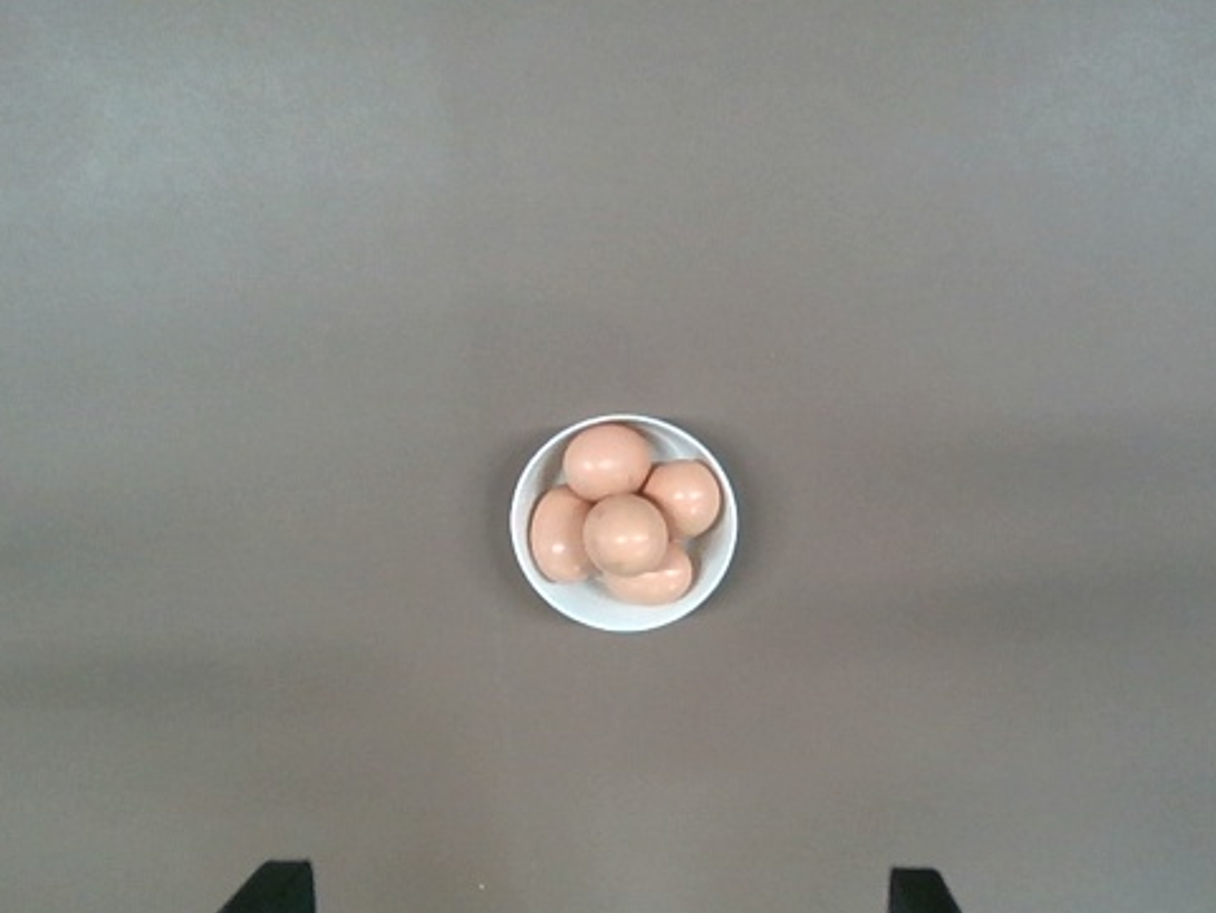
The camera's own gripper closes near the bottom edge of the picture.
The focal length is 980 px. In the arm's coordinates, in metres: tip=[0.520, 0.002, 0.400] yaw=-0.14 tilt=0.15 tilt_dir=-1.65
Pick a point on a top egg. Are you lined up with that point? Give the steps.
Top egg: pixel (609, 455)
Going straight down, the gripper lands at: (640, 470)
Error right in the image ≈ -0.015 m
Error up in the image ≈ 0.009 m
Image right, in the arm's axes = (cos(yaw), sin(yaw)) = (cos(-0.14), sin(-0.14)) = (0.990, -0.140)
Image up, in the arm's axes = (-sin(yaw), cos(yaw)) = (0.140, 0.990)
Move = error right · image right + error up · image up = -0.015 · (0.990, -0.140) + 0.009 · (0.140, 0.990) = (-0.014, 0.011) m
Target = tip + move = (0.520, 0.002) + (-0.014, 0.011) = (0.506, 0.013) m
Length of the move = √((-0.014)² + 0.011²) = 0.018 m
Lined up (within 0.02 m)? 0.018 < 0.02, so yes
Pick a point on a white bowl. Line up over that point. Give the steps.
White bowl: pixel (586, 604)
Going straight down, the gripper lands at: (640, 470)
Error right in the image ≈ -0.032 m
Error up in the image ≈ -0.076 m
Image right, in the arm's axes = (cos(yaw), sin(yaw)) = (cos(-0.14), sin(-0.14)) = (0.990, -0.140)
Image up, in the arm's axes = (-sin(yaw), cos(yaw)) = (0.140, 0.990)
Move = error right · image right + error up · image up = -0.032 · (0.990, -0.140) + (-0.076) · (0.140, 0.990) = (-0.042, -0.071) m
Target = tip + move = (0.520, 0.002) + (-0.042, -0.071) = (0.478, -0.069) m
Length of the move = √((-0.042)² + (-0.071)²) = 0.082 m
Already lined up (within 0.02 m)? 0.082 ≥ 0.02, so no
